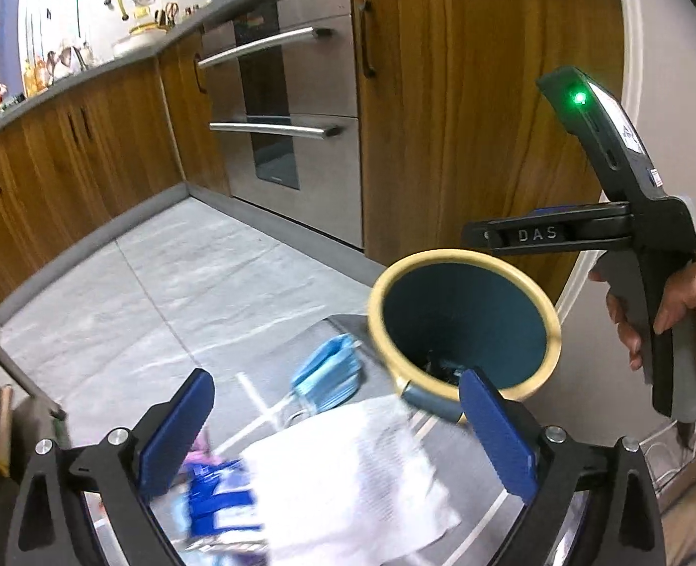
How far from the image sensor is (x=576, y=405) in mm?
374

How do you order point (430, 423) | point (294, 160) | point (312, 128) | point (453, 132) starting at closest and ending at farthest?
point (430, 423) < point (453, 132) < point (312, 128) < point (294, 160)

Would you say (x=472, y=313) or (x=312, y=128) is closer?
(x=472, y=313)

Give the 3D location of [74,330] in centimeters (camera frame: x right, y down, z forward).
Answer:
(-89.3, 15.0, 69.5)

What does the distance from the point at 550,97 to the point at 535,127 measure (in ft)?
0.931

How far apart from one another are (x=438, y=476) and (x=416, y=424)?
2.39 inches

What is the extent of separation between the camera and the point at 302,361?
1.167 ft

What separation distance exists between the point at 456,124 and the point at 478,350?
394mm

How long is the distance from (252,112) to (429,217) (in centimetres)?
54.6

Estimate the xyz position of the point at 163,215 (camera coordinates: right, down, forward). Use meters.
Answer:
(-0.869, -0.328, 1.238)

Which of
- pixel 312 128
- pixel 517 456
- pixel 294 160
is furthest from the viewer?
pixel 294 160

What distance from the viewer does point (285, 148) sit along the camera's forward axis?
0.703m

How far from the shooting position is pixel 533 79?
285 millimetres

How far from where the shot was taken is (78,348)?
25.11 inches

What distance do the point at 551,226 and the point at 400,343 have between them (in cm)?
40.0

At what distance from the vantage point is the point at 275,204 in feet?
2.849

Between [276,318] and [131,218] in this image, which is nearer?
[276,318]

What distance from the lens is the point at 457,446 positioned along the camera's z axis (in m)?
0.262

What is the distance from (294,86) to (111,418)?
33.72 inches

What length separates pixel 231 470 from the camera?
0.225m

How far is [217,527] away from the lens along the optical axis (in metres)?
0.163

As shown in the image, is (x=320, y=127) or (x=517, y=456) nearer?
(x=517, y=456)

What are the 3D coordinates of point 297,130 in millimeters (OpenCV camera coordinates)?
(-103, -318, 575)
